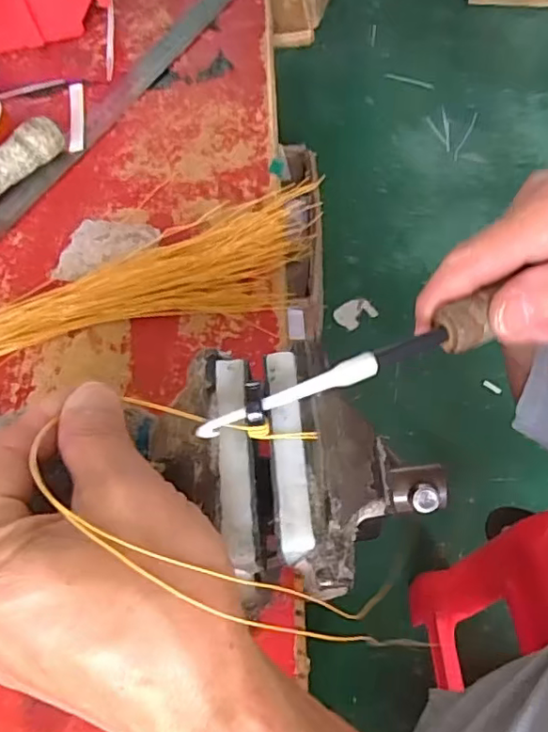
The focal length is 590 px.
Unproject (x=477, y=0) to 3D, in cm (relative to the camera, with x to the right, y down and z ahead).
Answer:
(68.4, -119.4, 195.9)

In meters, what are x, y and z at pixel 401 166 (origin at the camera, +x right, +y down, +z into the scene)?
(0.345, -0.517, 1.554)

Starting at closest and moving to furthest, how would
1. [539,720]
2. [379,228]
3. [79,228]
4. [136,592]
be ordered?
[136,592] < [539,720] < [79,228] < [379,228]

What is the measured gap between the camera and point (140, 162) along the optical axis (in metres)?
0.506

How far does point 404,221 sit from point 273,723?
143.1 cm

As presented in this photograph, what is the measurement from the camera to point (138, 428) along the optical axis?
0.244 m

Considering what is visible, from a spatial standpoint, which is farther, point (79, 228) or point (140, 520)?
point (79, 228)

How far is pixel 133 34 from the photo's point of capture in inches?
23.66

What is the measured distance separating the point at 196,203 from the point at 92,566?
1.172 ft

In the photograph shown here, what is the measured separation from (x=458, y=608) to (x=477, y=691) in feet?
1.183

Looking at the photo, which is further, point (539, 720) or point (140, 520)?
point (539, 720)

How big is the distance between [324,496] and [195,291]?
238 millimetres

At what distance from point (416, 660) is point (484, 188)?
3.749 ft

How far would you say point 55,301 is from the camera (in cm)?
42.0

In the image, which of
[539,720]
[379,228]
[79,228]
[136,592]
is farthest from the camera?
[379,228]

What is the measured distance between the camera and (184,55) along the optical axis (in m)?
0.574

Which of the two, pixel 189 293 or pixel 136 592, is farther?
pixel 189 293

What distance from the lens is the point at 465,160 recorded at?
1566 millimetres

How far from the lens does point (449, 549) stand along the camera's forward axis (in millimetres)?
1058

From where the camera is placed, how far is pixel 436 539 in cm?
106.5

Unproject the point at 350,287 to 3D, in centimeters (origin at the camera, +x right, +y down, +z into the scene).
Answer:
(19.0, -18.1, 140.9)

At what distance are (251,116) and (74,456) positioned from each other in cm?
40.4

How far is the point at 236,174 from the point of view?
1.596 ft
